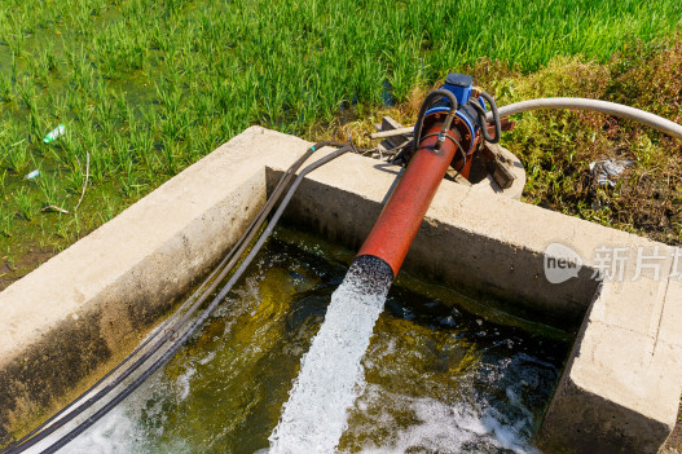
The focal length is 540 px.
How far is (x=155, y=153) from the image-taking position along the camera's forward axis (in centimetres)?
336

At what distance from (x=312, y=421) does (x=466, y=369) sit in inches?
30.6

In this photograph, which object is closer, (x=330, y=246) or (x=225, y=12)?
(x=330, y=246)

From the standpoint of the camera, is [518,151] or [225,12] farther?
[225,12]

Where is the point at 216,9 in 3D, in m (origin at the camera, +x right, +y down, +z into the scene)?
(-1.16, -1.99, 5.11)

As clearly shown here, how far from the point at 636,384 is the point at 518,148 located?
1.95m

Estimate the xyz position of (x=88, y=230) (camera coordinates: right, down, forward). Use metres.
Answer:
(-1.35, 0.02, 2.83)

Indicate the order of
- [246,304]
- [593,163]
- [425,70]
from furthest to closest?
[425,70], [593,163], [246,304]

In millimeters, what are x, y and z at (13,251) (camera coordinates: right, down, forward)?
(-1669, 126, 2681)

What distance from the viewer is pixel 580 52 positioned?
4198 millimetres

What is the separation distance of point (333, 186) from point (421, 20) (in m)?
2.67

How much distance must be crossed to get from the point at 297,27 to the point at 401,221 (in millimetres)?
3202

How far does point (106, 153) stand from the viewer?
320cm

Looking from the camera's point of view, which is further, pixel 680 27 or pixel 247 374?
pixel 680 27

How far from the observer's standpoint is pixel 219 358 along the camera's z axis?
94.7 inches

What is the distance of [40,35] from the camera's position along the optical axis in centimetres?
483

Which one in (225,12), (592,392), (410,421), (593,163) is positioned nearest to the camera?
(592,392)

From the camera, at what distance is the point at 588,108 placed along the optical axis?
9.67 ft

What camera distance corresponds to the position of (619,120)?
12.0 feet

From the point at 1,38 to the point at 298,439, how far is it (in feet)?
15.1

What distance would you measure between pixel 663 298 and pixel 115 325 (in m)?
2.15

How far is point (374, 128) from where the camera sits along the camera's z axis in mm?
3704

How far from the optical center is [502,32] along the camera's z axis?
14.0 ft
